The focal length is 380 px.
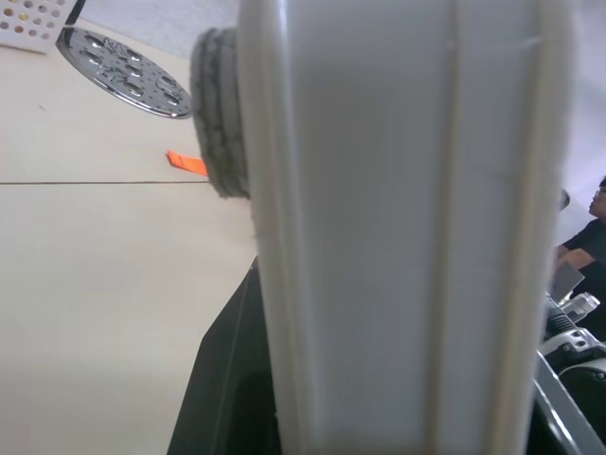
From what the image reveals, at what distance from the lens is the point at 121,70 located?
47.5 cm

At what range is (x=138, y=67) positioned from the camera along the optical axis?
50.9cm

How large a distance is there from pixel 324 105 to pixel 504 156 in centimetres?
2.4

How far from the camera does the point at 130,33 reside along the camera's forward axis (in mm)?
581

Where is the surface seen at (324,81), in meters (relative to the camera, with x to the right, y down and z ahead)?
(0.003, -0.018, 0.046)

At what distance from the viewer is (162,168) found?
1.299 feet

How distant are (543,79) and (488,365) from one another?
40mm

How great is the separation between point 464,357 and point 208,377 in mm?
39

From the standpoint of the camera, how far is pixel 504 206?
50 mm

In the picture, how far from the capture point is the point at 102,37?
494 mm

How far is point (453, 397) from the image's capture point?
0.180 feet

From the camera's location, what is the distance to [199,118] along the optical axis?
0.055 m

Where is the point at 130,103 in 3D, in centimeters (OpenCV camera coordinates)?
(-20.6, -15.0, 44.1)

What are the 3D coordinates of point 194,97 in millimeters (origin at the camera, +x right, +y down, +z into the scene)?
(-16, -20, 55)

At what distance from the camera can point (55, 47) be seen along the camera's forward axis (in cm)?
42.0

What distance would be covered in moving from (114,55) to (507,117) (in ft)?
1.844

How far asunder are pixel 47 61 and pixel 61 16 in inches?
1.91
